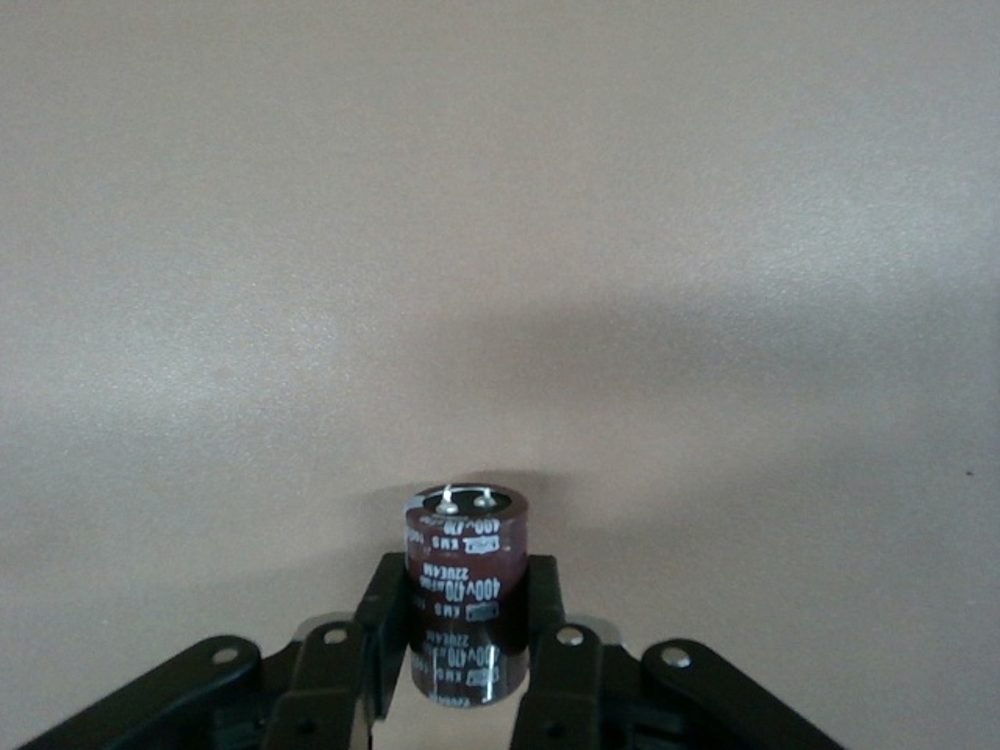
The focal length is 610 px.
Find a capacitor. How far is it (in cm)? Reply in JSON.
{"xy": [466, 530], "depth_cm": 13.2}
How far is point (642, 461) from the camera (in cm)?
18.1
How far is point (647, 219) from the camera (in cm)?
17.8
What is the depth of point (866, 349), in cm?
18.0
